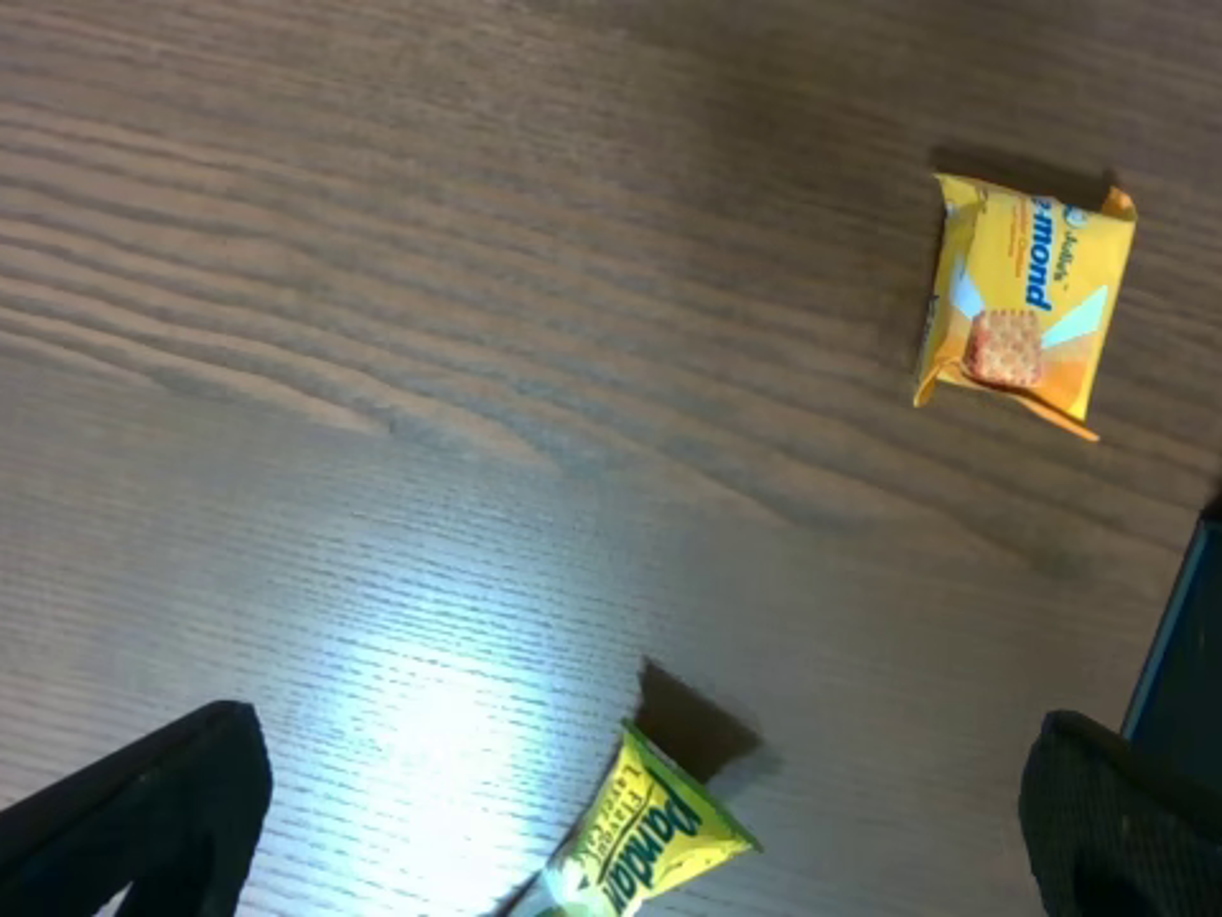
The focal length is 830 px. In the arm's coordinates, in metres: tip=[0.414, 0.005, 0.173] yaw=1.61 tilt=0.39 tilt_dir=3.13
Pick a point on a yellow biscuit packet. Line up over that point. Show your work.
Yellow biscuit packet: at (1032, 253)
Where the gripper would land: (625, 525)
Gap right in the picture ~ 0.118 m
Gap up in the picture ~ 0.085 m
Picture right, in the arm's axes = (cos(yaw), sin(yaw)) = (cos(1.61), sin(1.61)) = (-0.039, 0.999)
Picture up, in the arm's axes = (-sin(yaw), cos(yaw)) = (-0.999, -0.039)
Move = gap right * picture right + gap up * picture up = 0.118 * (-0.039, 0.999) + 0.085 * (-0.999, -0.039) = (-0.090, 0.115) m
New position = tip + move = (0.414, 0.005) + (-0.090, 0.115) = (0.324, 0.120) m
Length of the move = sqrt((-0.090)**2 + 0.115**2) = 0.146 m
Lined up before the move (within 0.02 m)? 0.146 >= 0.02, so no
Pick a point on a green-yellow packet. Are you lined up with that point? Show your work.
Green-yellow packet: at (653, 836)
Where the gripper would land: (625, 525)
Gap right in the picture ~ 0.008 m
Gap up in the picture ~ -0.090 m
Picture right, in the arm's axes = (cos(yaw), sin(yaw)) = (cos(1.61), sin(1.61)) = (-0.039, 0.999)
Picture up, in the arm's axes = (-sin(yaw), cos(yaw)) = (-0.999, -0.039)
Move = gap right * picture right + gap up * picture up = 0.008 * (-0.039, 0.999) + (-0.090) * (-0.999, -0.039) = (0.090, 0.012) m
New position = tip + move = (0.414, 0.005) + (0.090, 0.012) = (0.504, 0.017) m
Length of the move = sqrt(0.090**2 + 0.012**2) = 0.091 m
Lined up (within 0.02 m)? 0.091 >= 0.02, so no
